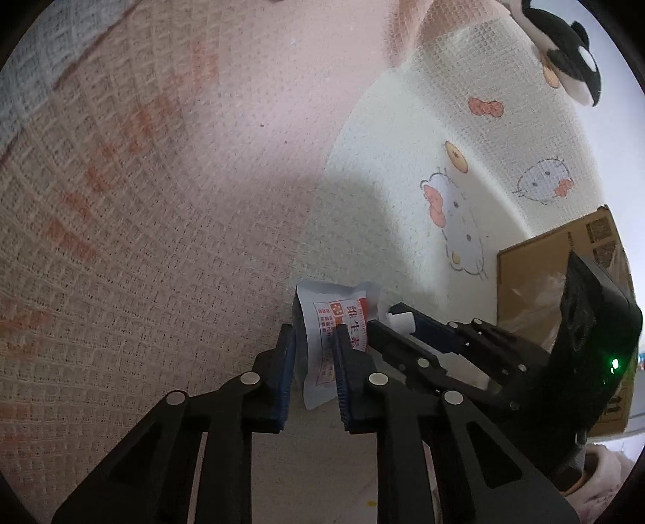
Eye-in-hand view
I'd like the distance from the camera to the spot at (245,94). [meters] It's 0.128 m away.
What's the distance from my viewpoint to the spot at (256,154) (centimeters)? Roughly 16.3 cm from the viewpoint.
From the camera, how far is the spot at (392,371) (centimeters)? I'd say 17.2 cm.
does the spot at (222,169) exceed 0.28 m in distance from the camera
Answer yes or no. no
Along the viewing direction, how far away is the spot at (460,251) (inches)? Looks like 9.7 in.
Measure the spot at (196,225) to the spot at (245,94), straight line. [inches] roughly 3.6 in
